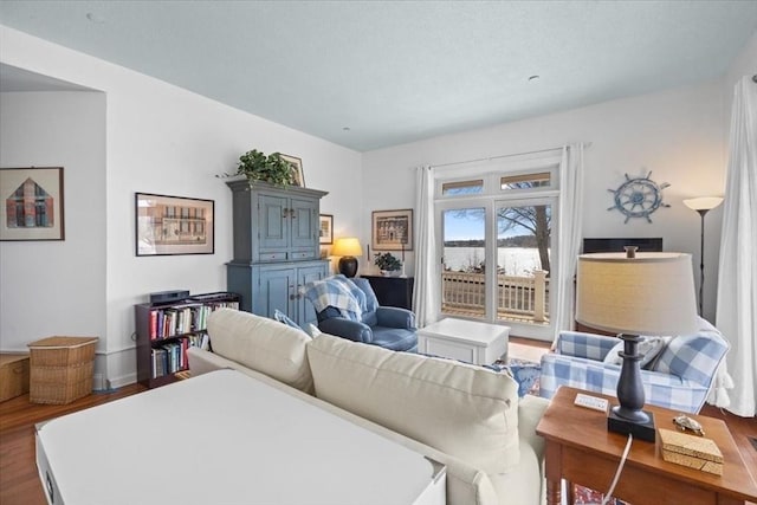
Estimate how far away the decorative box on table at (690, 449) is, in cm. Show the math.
Endpoints: (659, 442), (723, 459)
Physical size ≈ 18.5 cm
Size in the image = sqrt((723 - 659)^2 + (459 - 442)^2) = 66 px
Focal length ≈ 340 px
Distance = focal length * physical size / size in the image = 340 * 18.5 / 66 = 95.3 cm
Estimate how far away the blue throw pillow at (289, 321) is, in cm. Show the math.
Endpoints: (273, 312), (305, 330)
Physical size ≈ 23.5 cm
Size in the image = sqrt((305 - 273)^2 + (330 - 312)^2) = 37 px
Distance = focal length * physical size / size in the image = 340 * 23.5 / 37 = 215.9 cm
